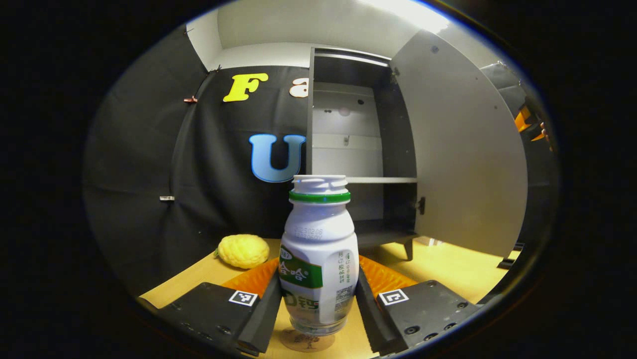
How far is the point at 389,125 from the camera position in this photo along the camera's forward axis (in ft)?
2.057

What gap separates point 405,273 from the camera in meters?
0.380

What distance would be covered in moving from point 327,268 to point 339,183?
0.057m

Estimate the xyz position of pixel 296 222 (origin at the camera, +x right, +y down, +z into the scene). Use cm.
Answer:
(-1.2, 2.7, 9.1)

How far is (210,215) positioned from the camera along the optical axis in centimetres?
75.5

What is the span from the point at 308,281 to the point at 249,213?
0.828m

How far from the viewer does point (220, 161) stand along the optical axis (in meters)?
0.779

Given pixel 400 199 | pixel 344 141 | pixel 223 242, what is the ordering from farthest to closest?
pixel 344 141 → pixel 400 199 → pixel 223 242

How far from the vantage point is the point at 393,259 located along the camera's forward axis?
1.620 ft

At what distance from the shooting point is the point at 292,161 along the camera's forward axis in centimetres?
86.1

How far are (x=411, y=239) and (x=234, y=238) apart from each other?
24.43 inches

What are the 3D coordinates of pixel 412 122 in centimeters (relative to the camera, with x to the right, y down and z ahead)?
(33.7, -23.7, 45.2)

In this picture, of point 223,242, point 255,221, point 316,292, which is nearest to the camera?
point 316,292

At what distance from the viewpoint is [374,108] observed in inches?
29.17

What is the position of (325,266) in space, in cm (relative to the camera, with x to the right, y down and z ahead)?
(0.5, 5.4, 7.8)

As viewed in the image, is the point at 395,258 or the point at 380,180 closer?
the point at 380,180

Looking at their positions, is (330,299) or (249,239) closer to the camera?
(330,299)

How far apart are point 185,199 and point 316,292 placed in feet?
3.272

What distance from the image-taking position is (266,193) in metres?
0.831

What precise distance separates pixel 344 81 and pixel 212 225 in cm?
117.9

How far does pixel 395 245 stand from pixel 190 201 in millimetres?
1140

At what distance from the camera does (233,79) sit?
2.694 ft

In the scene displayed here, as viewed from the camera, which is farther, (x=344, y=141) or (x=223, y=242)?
(x=344, y=141)
